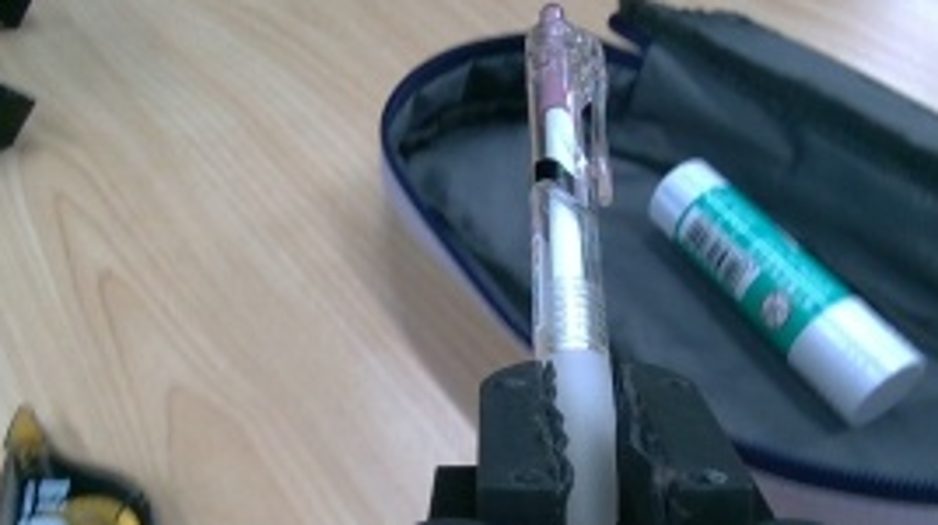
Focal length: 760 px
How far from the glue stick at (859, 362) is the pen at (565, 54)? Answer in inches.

approx. 4.3 inches

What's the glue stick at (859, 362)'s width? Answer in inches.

approx. 0.9 inches

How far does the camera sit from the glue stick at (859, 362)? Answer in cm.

approx. 20.0 centimeters

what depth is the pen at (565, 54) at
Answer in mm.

approx. 164 millimeters

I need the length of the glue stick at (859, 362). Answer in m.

approx. 0.097 meters

